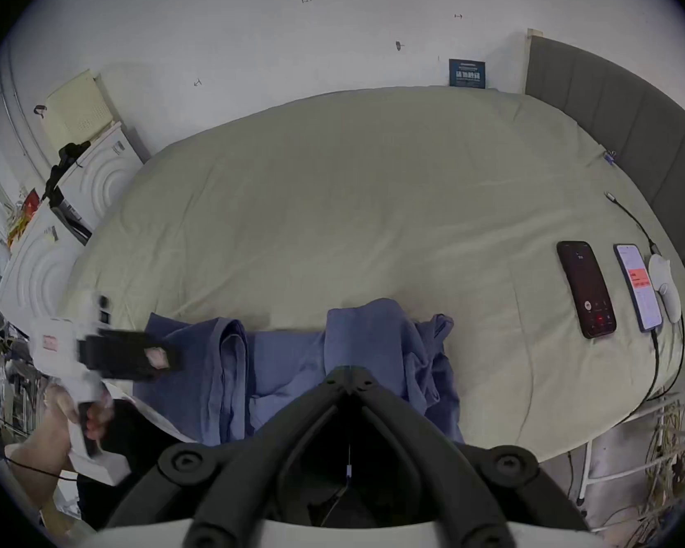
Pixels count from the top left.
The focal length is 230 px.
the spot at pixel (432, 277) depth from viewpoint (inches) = 11
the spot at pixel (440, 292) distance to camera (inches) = 10
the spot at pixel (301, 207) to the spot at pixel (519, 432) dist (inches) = 17
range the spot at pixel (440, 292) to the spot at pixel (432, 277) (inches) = 1
